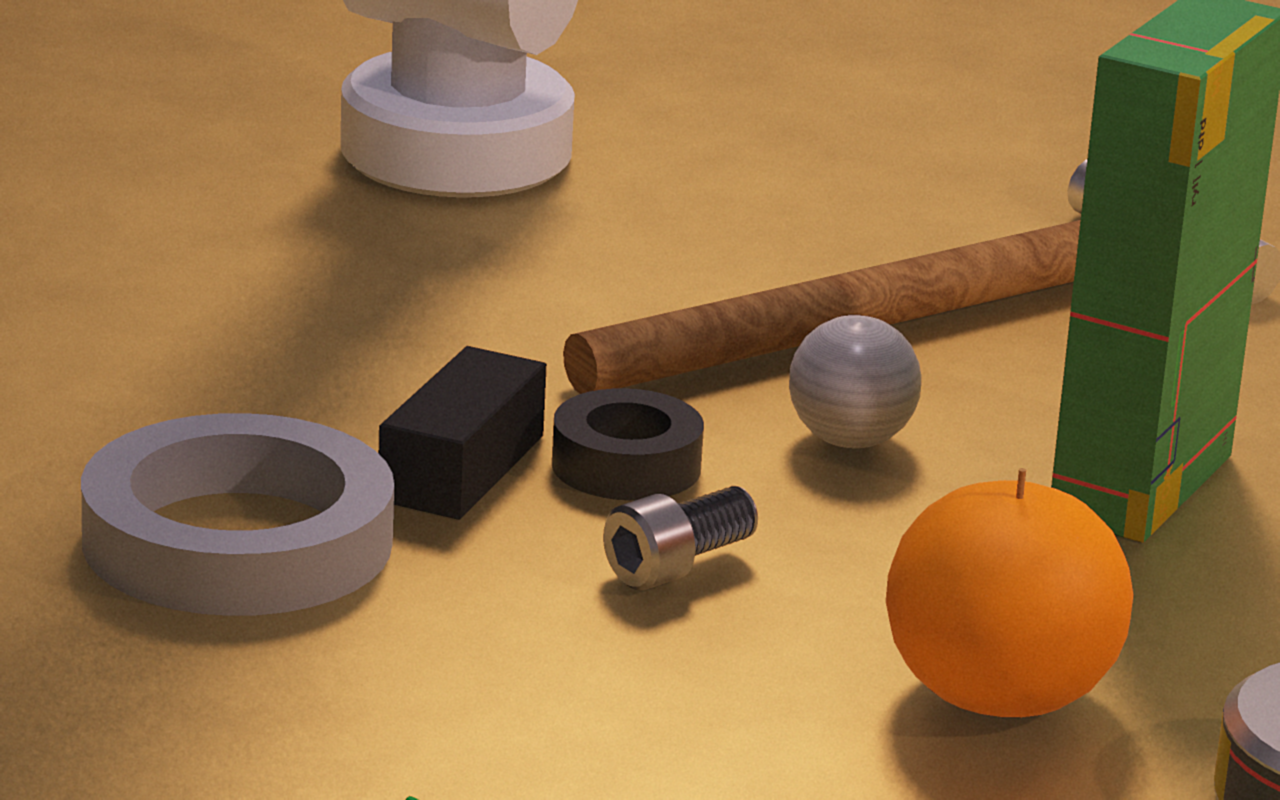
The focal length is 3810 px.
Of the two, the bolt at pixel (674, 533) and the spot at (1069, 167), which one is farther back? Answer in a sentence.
Of the bolt at pixel (674, 533) and the spot at (1069, 167), the camera is farther from the spot at (1069, 167).

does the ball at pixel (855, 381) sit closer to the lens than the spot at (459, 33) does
Yep

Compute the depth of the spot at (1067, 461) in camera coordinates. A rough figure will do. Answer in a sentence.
The photo places the spot at (1067, 461) at a depth of 1.4 m.

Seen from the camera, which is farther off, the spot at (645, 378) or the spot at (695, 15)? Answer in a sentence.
Between the spot at (645, 378) and the spot at (695, 15), the more distant from the lens is the spot at (695, 15).

